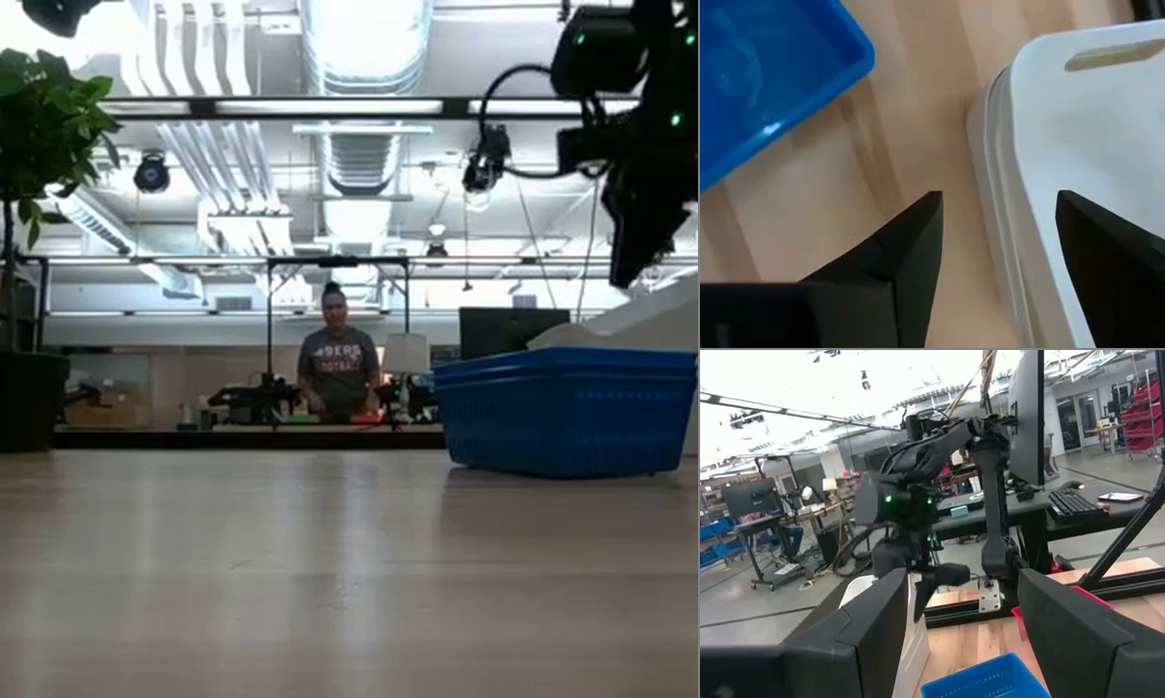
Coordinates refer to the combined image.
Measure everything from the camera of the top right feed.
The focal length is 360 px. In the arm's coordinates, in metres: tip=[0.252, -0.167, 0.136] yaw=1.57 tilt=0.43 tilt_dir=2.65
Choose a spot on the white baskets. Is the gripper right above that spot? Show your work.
White baskets: pixel (1152, 163)
Going straight down, the gripper lands at: (946, 182)
Offset right in the image ≈ 0.160 m
Offset up in the image ≈ 0.014 m
Image right, in the arm's axes = (cos(yaw), sin(yaw)) = (cos(1.57), sin(1.57)) = (0.001, 1.000)
Image up, in the arm's axes = (-sin(yaw), cos(yaw)) = (-1.000, 0.001)
Move = offset right * image right + offset up * image up = 0.160 * (0.001, 1.000) + 0.014 * (-1.000, 0.001) = (-0.014, 0.160) m
Goal = tip + move = (0.252, -0.167) + (-0.014, 0.160) = (0.238, -0.007) m
Distance to move = sqrt((-0.014)^2 + 0.160^2) = 0.161 m
Lined up (within 0.02 m)? 0.161 >= 0.02, so no
